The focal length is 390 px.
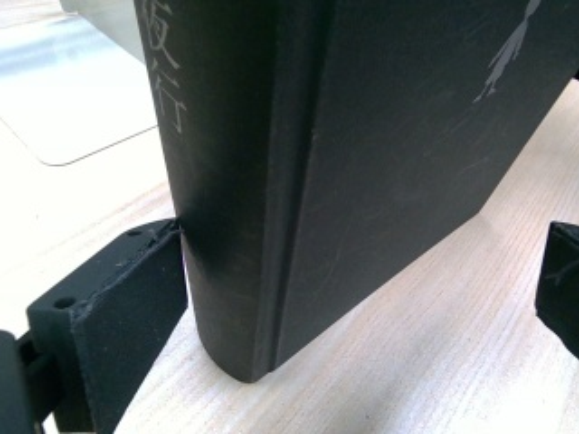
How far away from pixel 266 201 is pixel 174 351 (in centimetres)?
10.1

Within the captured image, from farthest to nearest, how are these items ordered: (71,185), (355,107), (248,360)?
(71,185)
(248,360)
(355,107)

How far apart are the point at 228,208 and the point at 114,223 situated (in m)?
0.12

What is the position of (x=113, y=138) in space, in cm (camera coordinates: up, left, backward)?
(4.1, 9.1, -21.2)

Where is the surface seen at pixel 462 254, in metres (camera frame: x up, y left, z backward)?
(-0.018, -0.084, -0.184)

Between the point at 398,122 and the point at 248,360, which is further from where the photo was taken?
the point at 248,360

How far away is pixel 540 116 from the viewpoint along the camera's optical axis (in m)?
0.15

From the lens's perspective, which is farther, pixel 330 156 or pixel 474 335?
pixel 474 335

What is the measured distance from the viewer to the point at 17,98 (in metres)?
0.23

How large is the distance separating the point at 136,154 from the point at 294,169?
165 mm

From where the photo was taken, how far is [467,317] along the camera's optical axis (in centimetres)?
16.2

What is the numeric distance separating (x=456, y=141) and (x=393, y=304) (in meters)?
0.08

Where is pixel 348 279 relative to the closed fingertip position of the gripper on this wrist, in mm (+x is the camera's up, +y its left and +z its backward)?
(-14, 0, -20)

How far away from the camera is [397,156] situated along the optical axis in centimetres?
8.3

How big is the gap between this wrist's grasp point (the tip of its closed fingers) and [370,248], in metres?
0.01

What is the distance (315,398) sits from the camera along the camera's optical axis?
0.453ft

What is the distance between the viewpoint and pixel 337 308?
5.75 inches

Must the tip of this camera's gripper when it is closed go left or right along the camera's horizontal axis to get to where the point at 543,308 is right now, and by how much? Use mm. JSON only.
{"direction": "right", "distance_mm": 36}

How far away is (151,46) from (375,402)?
5.14 inches

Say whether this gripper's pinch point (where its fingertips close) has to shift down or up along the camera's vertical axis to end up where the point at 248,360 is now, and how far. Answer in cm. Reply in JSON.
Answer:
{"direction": "down", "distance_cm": 3.8}

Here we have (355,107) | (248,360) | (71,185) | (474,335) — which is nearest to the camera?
(355,107)

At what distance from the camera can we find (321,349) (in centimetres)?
14.9

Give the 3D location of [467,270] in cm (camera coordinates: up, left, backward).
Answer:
(-2.5, -8.4, -17.8)

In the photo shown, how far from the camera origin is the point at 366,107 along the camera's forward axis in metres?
0.06

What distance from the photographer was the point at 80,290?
68 millimetres

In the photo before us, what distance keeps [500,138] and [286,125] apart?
108 millimetres

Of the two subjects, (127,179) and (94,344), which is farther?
(127,179)
